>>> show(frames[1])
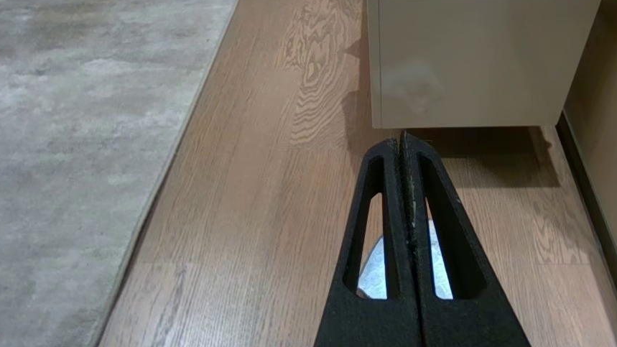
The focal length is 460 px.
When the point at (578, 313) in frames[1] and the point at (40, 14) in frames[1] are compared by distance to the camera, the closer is the point at (578, 313) in frames[1].
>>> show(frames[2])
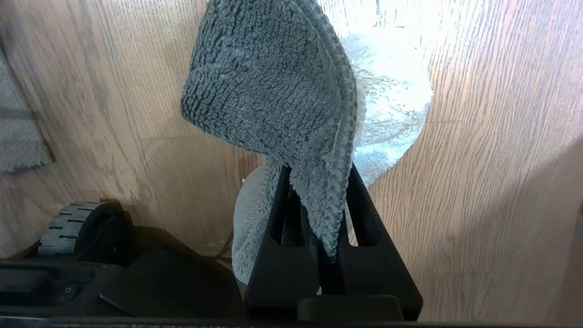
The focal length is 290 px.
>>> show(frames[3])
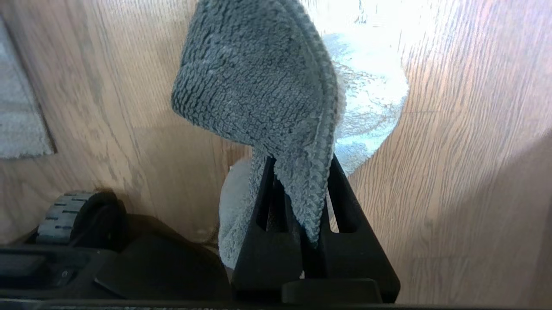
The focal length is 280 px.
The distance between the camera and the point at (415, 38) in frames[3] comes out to 404mm.
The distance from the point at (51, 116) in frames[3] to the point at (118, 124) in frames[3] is 112mm.
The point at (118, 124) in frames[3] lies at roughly 462mm from the camera.
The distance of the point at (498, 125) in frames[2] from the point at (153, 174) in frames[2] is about 559mm.
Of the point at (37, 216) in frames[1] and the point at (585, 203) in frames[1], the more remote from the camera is the point at (37, 216) in frames[1].
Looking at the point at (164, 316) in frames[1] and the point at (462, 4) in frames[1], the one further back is the point at (164, 316) in frames[1].
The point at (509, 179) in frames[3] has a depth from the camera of 486mm.
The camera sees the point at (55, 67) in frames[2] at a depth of 426mm.
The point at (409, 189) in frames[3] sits 503mm from the camera.
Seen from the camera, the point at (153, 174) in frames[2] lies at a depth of 492mm.
